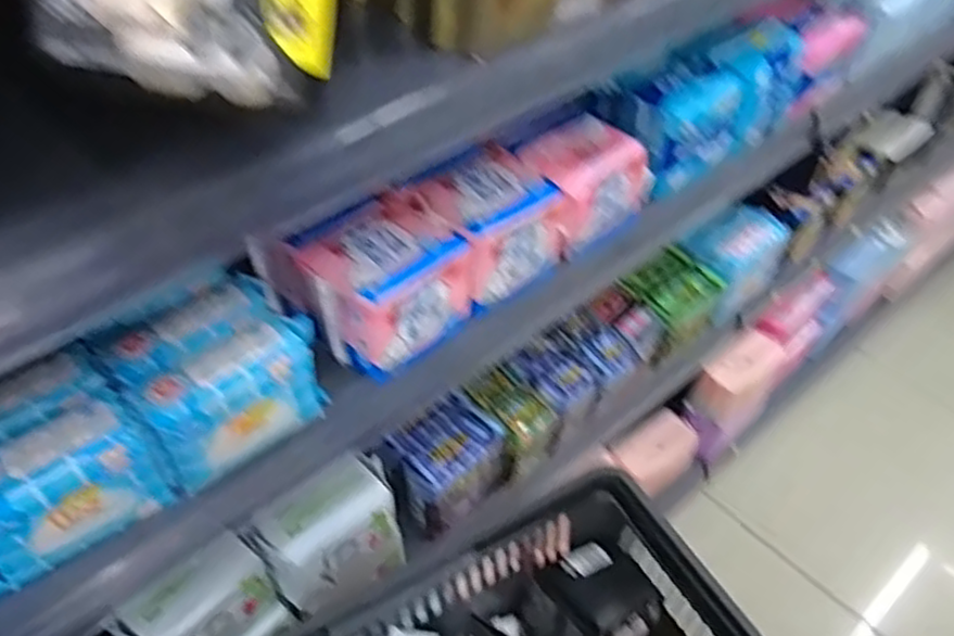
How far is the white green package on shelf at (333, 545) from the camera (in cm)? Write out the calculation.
Opposite edges: (271, 576), (393, 496)
Actual size ≈ 14.0 cm
Size in the image = √((393 − 271)² + (576 − 496)²) = 146 px
Focal length ≈ 760 px
Distance = focal length × actual size / size in the image = 760 × 14.0 / 146 = 72.9 cm
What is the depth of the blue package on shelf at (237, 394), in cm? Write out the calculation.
Opposite edges: (143, 424), (310, 321)
Actual size ≈ 13.7 cm
Size in the image = √((310 − 143)² + (424 − 321)²) = 196 px
Distance = focal length × actual size / size in the image = 760 × 13.7 / 196 = 53.1 cm
